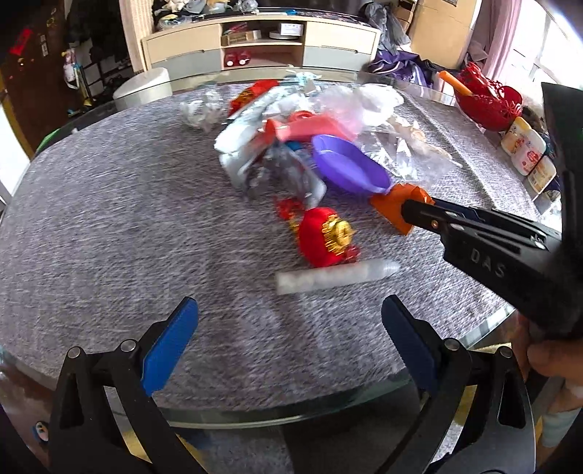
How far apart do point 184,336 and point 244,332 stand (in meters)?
0.04

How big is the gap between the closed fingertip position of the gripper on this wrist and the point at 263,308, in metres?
0.02

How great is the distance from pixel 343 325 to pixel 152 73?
139.3 centimetres

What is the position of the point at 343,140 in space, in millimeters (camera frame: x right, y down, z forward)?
(43, -81, 178)

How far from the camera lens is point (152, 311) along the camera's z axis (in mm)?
120

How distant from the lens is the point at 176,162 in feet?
0.63

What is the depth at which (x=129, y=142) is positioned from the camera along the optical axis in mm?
213

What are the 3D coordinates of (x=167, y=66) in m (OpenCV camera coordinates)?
(-0.760, -1.021, 0.918)

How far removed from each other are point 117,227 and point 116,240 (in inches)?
0.55

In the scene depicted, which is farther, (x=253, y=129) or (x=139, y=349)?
(x=253, y=129)

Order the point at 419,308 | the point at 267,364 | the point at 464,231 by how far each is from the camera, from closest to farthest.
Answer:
the point at 464,231
the point at 267,364
the point at 419,308

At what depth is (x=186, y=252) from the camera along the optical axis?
145 mm

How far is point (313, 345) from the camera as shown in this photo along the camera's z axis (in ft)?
0.39

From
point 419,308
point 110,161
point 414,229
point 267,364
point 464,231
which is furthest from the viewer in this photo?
point 110,161

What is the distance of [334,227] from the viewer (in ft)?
0.42

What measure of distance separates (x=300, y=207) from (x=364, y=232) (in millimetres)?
52

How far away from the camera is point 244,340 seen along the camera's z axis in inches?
4.64

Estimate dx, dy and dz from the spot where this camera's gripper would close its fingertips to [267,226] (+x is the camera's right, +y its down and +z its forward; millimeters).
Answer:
(-17, -41, 29)

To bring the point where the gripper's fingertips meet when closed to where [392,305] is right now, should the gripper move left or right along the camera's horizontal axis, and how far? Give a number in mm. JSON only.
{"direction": "right", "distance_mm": 48}

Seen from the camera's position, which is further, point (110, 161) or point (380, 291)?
point (110, 161)

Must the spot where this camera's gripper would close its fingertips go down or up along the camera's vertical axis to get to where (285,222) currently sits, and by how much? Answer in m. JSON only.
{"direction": "up", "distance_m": 0.043}

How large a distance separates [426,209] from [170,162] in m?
0.23

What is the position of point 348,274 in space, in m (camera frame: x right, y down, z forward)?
(0.035, 0.024, 0.136)

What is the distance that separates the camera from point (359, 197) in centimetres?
18.1

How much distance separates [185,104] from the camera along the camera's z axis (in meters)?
0.20

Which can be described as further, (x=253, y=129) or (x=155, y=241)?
(x=253, y=129)

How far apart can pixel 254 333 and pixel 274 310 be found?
19 millimetres
